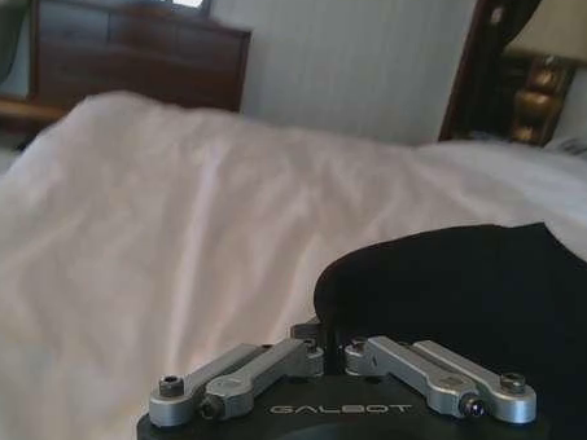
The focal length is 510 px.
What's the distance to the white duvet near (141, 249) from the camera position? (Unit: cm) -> 58.1 centimetres.
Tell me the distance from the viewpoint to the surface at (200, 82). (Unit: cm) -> 289.2 centimetres.
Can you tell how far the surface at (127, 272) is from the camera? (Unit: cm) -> 52.8 centimetres.
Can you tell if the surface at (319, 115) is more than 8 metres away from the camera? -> No.
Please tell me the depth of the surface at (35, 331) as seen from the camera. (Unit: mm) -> 403 millimetres.
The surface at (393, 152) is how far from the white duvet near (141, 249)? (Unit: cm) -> 106.4 centimetres.
